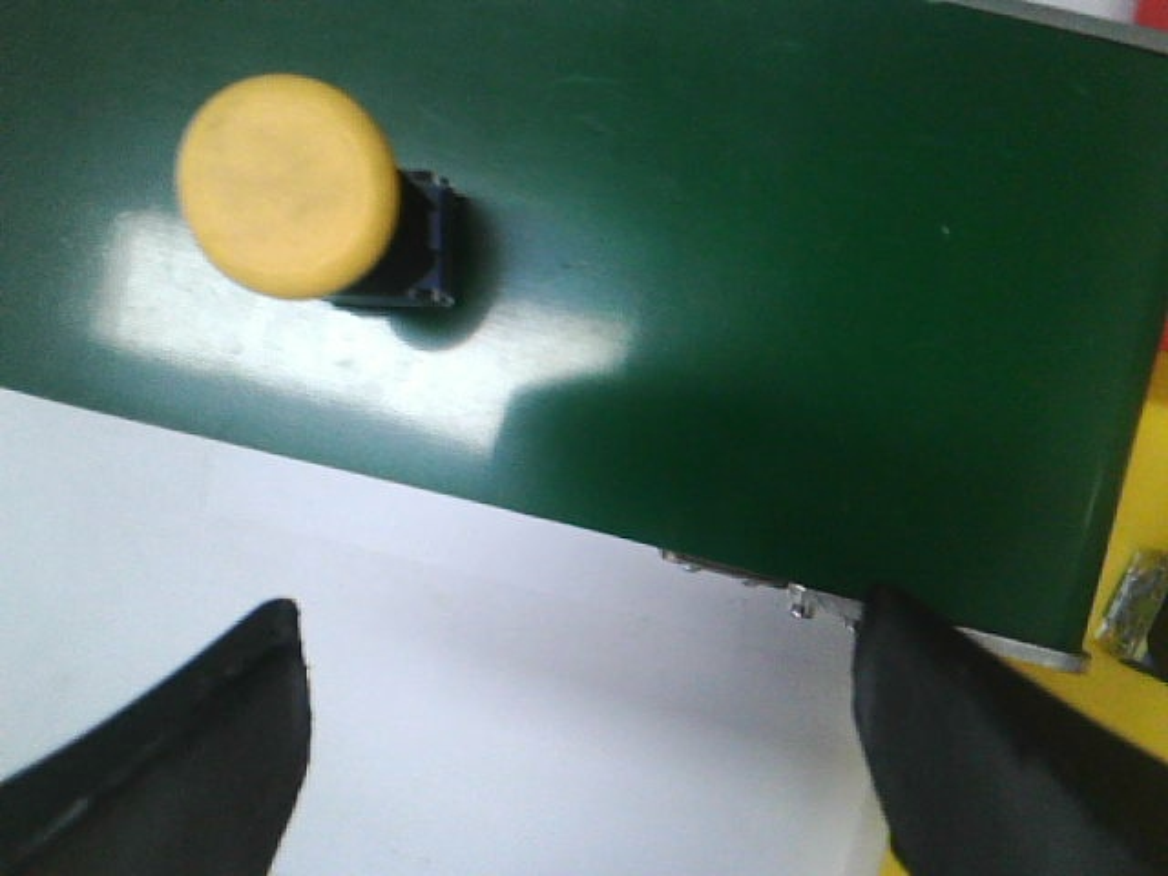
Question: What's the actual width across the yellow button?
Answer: 1.5 inches

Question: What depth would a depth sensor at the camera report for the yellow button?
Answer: 6.0 inches

